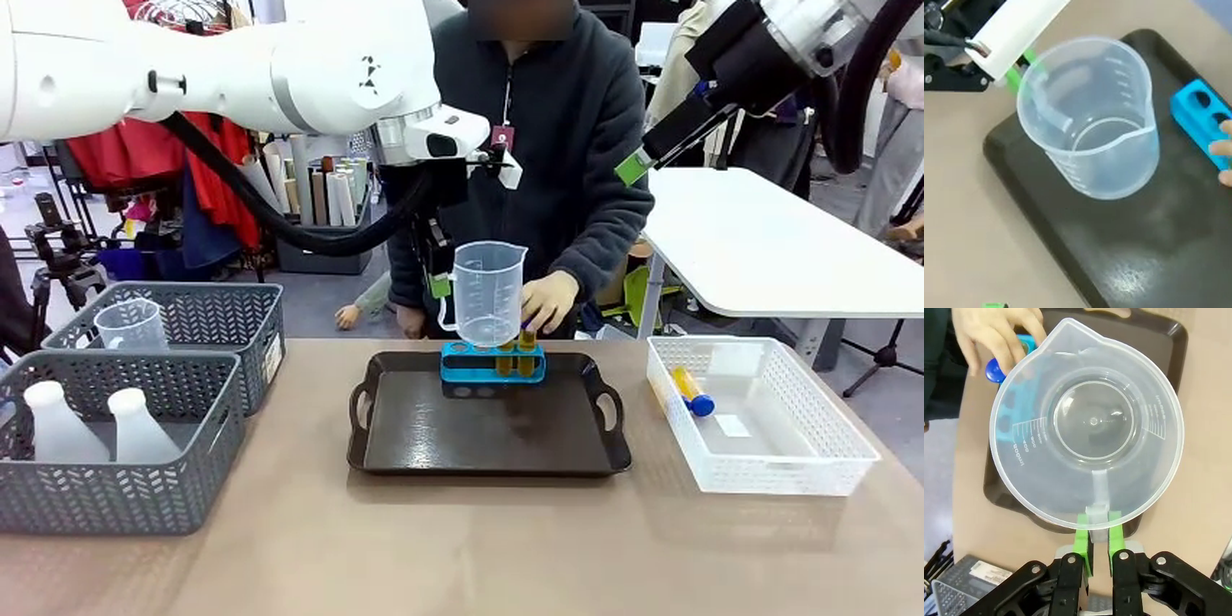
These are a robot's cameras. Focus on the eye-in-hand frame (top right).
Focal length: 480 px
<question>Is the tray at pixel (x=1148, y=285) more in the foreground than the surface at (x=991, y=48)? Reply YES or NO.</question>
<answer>NO</answer>
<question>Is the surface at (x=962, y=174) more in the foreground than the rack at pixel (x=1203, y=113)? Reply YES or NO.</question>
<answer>NO</answer>
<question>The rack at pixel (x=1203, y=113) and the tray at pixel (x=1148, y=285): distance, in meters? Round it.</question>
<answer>Approx. 0.21 meters</answer>
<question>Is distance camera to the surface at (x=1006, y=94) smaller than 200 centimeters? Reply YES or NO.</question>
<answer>YES</answer>
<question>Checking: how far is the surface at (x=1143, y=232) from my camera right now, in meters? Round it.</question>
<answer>Approx. 0.57 meters</answer>
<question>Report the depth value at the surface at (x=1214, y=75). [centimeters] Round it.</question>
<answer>Approx. 63 centimeters</answer>
